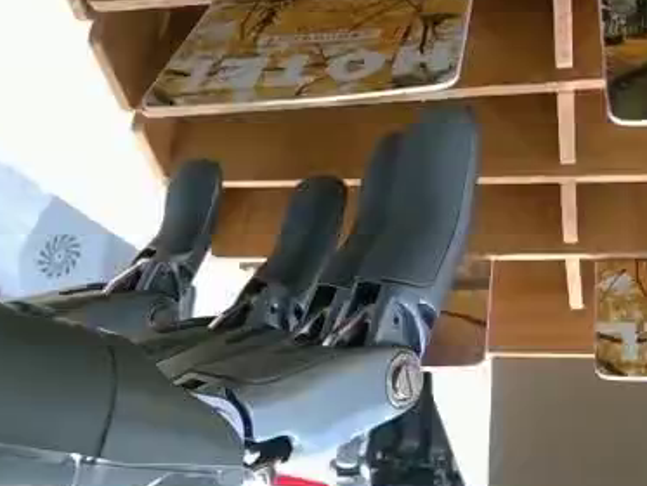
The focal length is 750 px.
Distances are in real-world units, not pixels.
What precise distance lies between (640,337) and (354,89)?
9.2 cm

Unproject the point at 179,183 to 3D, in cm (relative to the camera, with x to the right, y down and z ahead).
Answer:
(-3.6, -1.5, 18.9)

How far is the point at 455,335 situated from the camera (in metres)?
0.18

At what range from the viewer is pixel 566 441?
1.009ft

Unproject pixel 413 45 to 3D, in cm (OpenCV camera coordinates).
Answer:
(1.5, -3.4, 12.5)

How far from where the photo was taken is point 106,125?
39.5 centimetres

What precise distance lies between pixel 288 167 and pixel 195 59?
0.188ft

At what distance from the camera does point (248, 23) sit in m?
0.14

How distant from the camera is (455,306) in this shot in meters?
0.18

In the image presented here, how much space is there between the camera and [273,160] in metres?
0.19

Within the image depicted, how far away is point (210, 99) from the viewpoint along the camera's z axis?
0.417 ft

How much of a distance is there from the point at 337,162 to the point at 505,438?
17.5 centimetres

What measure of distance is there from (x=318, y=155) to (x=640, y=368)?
0.09 m

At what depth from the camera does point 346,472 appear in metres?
1.93

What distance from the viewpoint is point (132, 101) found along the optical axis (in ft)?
0.60

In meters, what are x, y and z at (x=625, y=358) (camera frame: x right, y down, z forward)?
(0.066, 0.025, 0.164)
